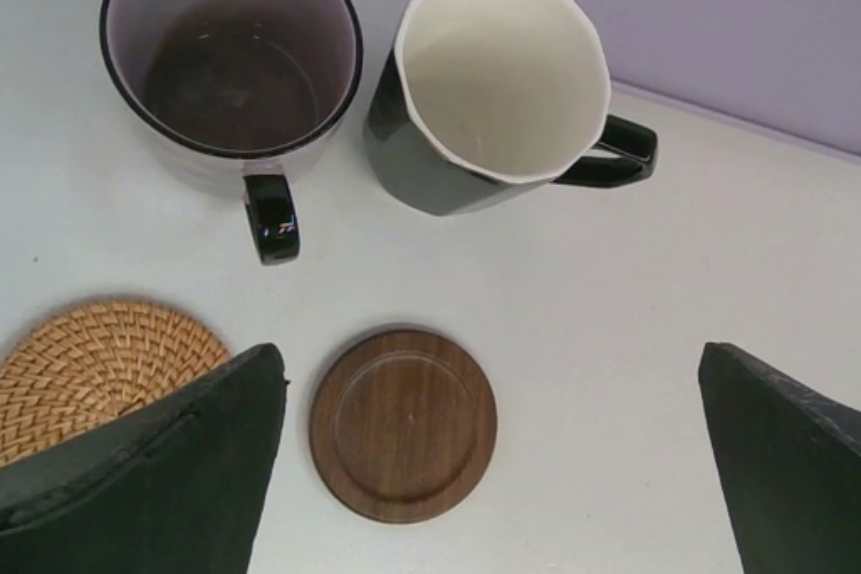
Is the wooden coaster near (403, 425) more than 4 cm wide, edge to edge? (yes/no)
Yes.
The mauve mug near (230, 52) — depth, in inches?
13 in or so.
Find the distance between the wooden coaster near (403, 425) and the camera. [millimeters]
It's roughly 339 mm from the lens.
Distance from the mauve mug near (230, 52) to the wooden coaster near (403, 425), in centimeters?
Roughly 19 cm in a straight line.
